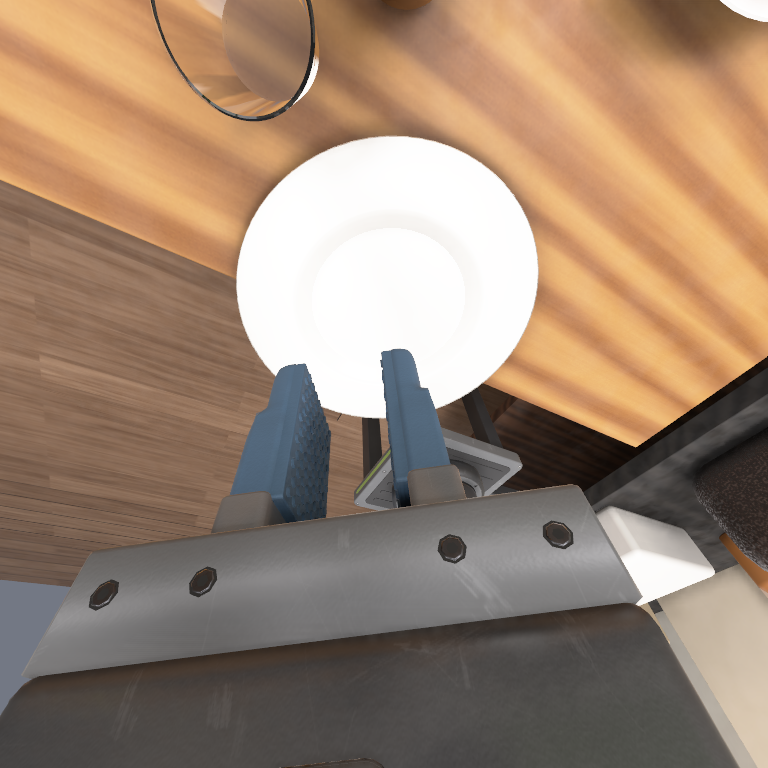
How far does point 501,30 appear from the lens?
0.744 ft

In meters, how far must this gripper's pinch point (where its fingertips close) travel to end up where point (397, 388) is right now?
0.033

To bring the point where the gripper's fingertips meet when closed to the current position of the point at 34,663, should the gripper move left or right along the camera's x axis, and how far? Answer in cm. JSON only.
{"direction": "left", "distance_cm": 4.3}

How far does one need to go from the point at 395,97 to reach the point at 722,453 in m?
0.890

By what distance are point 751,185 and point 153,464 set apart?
2232mm

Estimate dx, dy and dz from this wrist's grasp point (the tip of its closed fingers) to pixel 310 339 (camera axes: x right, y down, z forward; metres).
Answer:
(-0.063, -0.050, 0.222)

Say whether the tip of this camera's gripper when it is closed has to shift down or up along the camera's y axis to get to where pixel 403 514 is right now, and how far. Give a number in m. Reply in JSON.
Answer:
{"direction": "down", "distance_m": 0.020}

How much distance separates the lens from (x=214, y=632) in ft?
0.177

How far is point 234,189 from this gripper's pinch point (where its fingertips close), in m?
0.239

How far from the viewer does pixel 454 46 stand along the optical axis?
0.230 metres

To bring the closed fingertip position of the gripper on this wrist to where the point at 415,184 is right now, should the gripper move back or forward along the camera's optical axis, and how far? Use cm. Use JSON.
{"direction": "forward", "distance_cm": 13.5}

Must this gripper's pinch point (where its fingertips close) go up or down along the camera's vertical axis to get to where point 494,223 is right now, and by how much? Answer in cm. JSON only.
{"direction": "up", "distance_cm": 13.8}

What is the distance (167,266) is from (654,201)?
132.8 centimetres

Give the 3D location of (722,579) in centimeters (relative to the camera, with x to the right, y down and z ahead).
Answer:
(108.8, 62.8, 111.6)

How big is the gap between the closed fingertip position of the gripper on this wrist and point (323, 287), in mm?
221

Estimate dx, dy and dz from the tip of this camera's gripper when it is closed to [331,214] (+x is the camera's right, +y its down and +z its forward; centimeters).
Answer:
(-3.0, -13.9, 14.5)

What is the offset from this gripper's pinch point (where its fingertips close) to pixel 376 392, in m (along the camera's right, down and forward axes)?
(0.003, 0.005, 0.268)

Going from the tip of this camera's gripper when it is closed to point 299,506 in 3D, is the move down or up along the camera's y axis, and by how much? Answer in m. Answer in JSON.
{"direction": "down", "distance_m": 0.026}

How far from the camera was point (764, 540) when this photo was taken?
585 millimetres

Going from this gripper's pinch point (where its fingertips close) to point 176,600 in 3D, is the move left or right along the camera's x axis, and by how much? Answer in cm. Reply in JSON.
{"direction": "left", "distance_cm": 2.3}
